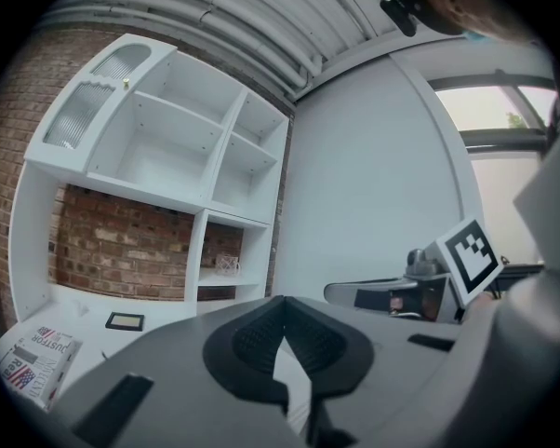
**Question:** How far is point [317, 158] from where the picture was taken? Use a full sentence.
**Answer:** Looking through the camera, point [317, 158] is about 98 cm away.

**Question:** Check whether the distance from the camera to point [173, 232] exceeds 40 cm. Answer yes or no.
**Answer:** Yes

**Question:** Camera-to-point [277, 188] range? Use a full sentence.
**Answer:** As far as I can tell, point [277, 188] is 67 cm from the camera.

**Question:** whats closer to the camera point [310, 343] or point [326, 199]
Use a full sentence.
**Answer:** Between point [310, 343] and point [326, 199], the one that comes first in depth is point [310, 343].

